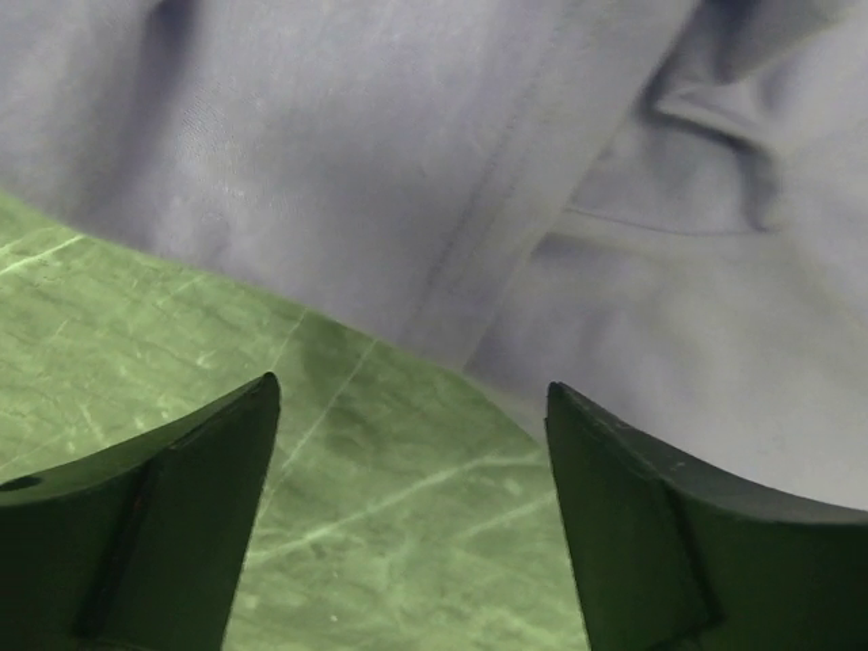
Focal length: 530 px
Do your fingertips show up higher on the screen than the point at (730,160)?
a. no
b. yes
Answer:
a.
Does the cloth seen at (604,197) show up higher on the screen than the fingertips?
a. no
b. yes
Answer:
b.
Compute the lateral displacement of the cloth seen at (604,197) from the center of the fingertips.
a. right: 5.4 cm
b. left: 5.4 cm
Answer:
a.
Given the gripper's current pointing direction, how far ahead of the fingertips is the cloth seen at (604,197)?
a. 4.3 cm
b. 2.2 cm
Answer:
a.
